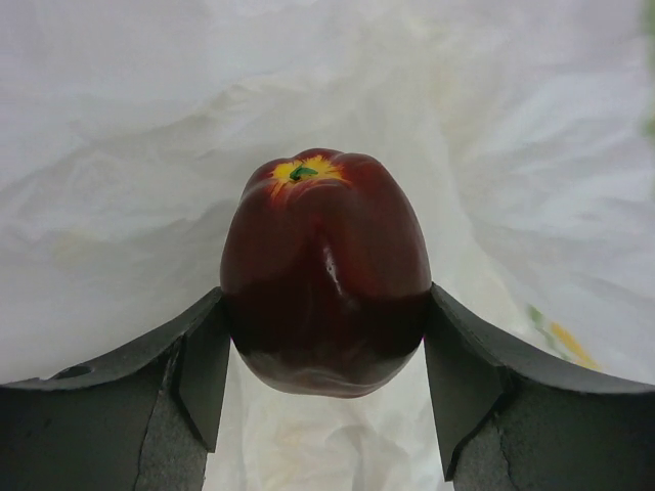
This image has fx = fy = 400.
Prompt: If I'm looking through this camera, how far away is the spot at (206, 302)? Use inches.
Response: 5.1in.

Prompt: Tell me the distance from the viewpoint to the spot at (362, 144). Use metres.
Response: 0.266m.

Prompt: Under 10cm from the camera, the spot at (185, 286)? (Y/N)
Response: N.

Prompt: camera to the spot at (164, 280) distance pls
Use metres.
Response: 0.185m.

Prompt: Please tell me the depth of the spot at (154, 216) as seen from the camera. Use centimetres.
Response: 17.9cm.

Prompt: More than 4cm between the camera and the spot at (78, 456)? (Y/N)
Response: Y.

